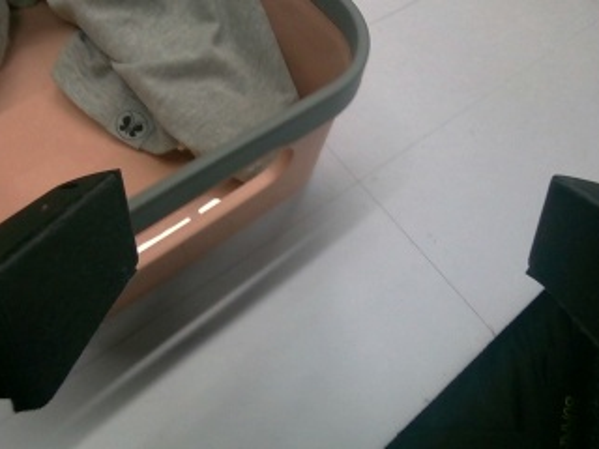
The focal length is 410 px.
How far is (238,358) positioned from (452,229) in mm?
132

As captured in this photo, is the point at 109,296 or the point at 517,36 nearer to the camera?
the point at 109,296

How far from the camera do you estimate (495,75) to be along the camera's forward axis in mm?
275

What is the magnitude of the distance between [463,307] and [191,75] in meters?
0.176

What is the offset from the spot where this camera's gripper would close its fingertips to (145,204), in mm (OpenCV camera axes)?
(-50, -1, 8)

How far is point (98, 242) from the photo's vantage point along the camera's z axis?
7.5cm

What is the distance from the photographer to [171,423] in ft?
0.558

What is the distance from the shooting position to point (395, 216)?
0.222 metres

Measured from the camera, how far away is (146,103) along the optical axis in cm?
19.3

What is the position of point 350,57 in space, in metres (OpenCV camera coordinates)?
(0.020, -0.066, 0.160)

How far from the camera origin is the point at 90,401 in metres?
0.171

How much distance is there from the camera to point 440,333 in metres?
0.198

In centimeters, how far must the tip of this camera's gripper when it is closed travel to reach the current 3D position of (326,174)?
12.3

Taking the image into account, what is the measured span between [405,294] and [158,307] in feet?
0.394

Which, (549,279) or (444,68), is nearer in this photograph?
(549,279)

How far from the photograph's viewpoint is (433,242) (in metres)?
0.218

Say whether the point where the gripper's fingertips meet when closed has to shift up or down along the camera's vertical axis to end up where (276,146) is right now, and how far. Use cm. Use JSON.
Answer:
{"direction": "up", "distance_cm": 2.2}

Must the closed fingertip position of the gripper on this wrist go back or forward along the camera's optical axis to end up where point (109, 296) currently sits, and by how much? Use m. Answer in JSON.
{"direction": "back", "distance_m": 0.029}

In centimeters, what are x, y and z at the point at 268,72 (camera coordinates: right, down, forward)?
(-1.5, -7.6, 20.3)

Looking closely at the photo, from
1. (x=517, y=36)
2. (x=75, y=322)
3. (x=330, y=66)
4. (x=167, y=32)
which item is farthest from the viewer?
(x=517, y=36)

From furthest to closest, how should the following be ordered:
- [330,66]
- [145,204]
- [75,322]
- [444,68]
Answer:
[444,68]
[330,66]
[145,204]
[75,322]

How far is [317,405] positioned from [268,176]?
0.335 ft

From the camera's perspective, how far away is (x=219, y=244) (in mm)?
205

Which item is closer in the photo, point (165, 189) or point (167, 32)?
point (165, 189)

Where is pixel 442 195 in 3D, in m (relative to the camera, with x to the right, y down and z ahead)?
(0.082, -0.017, 0.231)

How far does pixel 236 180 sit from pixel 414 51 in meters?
0.162

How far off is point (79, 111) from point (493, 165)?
0.240m
